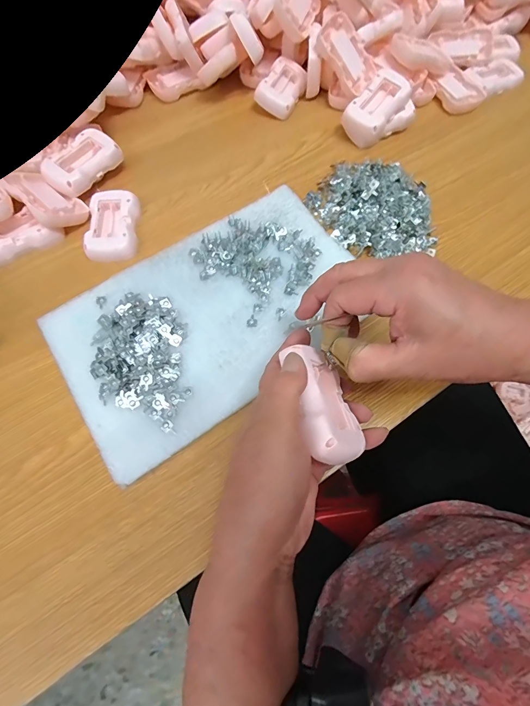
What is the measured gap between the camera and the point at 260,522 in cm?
17.2

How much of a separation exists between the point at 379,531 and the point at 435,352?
10.76 inches

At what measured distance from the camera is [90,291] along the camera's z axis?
1.088ft

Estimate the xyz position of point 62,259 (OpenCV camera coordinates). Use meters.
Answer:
(-0.219, -0.101, 0.353)

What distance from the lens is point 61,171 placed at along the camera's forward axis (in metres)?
0.365

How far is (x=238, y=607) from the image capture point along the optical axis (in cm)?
16.7

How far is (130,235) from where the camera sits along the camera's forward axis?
35.5 centimetres

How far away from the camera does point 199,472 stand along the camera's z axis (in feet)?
0.921

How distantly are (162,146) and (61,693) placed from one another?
1315mm

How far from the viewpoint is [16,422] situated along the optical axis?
11.51 inches

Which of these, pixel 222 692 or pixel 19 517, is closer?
pixel 222 692

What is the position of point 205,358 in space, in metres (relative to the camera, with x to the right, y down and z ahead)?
(-0.055, 0.005, 0.306)

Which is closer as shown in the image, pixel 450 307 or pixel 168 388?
pixel 450 307

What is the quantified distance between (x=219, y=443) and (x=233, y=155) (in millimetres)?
364

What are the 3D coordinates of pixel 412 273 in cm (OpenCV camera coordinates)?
(8.6, -4.6, 18.9)

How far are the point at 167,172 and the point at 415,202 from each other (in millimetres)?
302

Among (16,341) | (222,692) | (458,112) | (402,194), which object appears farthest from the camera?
(458,112)

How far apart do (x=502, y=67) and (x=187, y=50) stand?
0.461 m

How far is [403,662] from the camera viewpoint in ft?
0.747

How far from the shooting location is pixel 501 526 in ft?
1.058

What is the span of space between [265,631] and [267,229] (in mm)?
338

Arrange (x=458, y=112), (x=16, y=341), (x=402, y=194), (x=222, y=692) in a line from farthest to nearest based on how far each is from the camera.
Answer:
(x=458, y=112) → (x=402, y=194) → (x=16, y=341) → (x=222, y=692)
